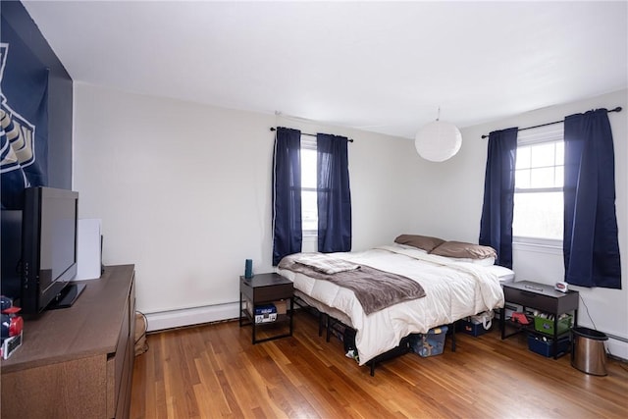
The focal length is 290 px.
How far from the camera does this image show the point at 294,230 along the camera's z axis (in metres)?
3.72

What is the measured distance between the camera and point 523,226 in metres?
3.47

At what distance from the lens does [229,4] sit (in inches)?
65.0

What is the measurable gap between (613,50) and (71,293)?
395 cm

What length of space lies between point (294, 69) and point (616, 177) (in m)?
3.13

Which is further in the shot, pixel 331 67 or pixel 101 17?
pixel 331 67

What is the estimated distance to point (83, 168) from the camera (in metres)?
2.75

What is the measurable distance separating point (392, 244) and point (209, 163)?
2.96m

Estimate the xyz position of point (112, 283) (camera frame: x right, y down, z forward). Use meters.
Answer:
(-1.43, 0.52, 2.07)

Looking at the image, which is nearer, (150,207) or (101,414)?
(101,414)

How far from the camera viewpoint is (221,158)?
3365 mm

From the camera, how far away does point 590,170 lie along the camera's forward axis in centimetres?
284

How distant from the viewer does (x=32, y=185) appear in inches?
68.1

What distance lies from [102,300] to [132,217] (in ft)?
4.91

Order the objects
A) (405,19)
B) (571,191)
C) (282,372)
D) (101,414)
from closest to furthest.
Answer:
(101,414) → (405,19) → (282,372) → (571,191)

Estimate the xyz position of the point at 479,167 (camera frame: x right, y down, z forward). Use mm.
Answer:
(2201, -562, 3889)

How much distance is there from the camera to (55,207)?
1.52m

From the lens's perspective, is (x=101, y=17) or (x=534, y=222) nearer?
(x=101, y=17)

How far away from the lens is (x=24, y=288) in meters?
1.26

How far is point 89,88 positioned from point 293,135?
2.10 m

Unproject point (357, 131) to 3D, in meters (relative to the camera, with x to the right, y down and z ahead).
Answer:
(0.65, -1.15, 4.32)

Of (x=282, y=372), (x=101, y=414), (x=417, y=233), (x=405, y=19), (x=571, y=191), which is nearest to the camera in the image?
(x=101, y=414)

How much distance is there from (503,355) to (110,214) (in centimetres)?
399
